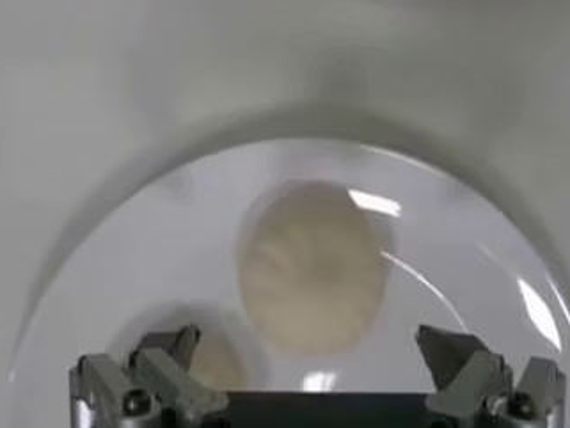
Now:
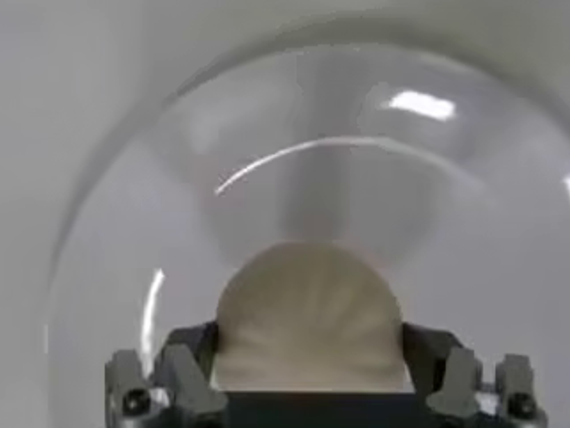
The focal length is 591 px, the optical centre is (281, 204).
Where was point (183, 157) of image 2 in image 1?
[148, 243]
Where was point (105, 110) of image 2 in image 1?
[75, 193]
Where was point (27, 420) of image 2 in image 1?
out of view
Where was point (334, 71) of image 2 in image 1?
[298, 164]
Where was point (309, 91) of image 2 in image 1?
[273, 182]
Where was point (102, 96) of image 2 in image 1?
[72, 179]
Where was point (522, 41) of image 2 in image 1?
[481, 136]
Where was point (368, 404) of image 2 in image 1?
on the gripper
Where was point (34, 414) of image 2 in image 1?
out of view
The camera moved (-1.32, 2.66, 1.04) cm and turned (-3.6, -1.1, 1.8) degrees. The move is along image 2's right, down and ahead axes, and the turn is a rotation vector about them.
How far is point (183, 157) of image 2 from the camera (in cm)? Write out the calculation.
Match in image 1: (148, 243)
Lens distortion: small
With the camera's turn undone = (148, 243) rotated by (3.6, 1.1, -1.8) degrees = (161, 210)
Parallax in y = 210 - 157 = 53 px
Pixels from centre = 210 - 204 = 6 px
Depth = (focal length · move down - pixels from centre · move ahead) / parallax = (591 · 2.66 - 6 · 1.04) / 53 = (1572.06 - 6.24) / 53 = 1565.82 / 53 = 29.5 cm
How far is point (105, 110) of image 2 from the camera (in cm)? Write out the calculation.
Match in image 1: (75, 193)
Lens distortion: small
With the camera's turn undone = (75, 193) rotated by (3.6, 1.1, -1.8) degrees = (86, 162)
Parallax in y = 162 - 110 = 52 px
Pixels from centre = 162 - 204 = -42 px
Depth = (focal length · move down - pixels from centre · move ahead) / parallax = (591 · 2.66 - (-42) · 1.04) / 52 = (1572.06 - (-43.68)) / 52 = 1615.74 / 52 = 31.1 cm
